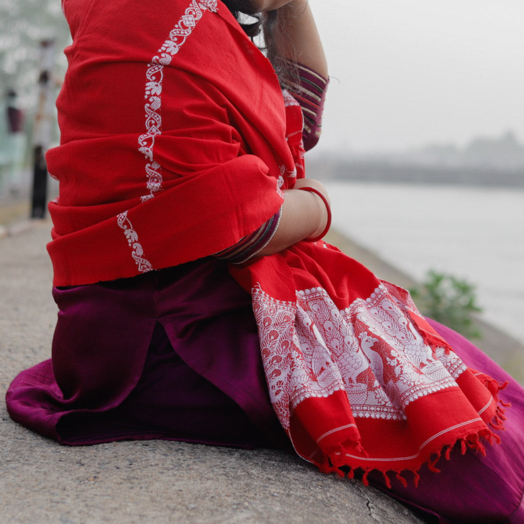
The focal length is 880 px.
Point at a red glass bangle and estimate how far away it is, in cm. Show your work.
Pixel: (328, 213)
Opposite edges: (317, 189), (322, 237)
Apparent size = √((322 − 317)² + (237 − 189)²) = 48 px
Physical size ≈ 6.5 cm
Distance from the camera = focal length × physical size ÷ apparent size = 880 × 6.5 ÷ 48 = 119.2 cm
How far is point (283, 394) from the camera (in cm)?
106.9
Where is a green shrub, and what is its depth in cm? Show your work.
Pixel: (448, 301)
Opposite edges: (423, 281), (481, 335)
Apparent size = √((481 − 423)² + (335 − 281)²) = 79 px
Physical size ≈ 25.6 cm
Distance from the camera = focal length × physical size ÷ apparent size = 880 × 25.6 ÷ 79 = 285.2 cm
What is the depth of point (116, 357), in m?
1.128
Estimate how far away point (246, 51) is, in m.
1.118
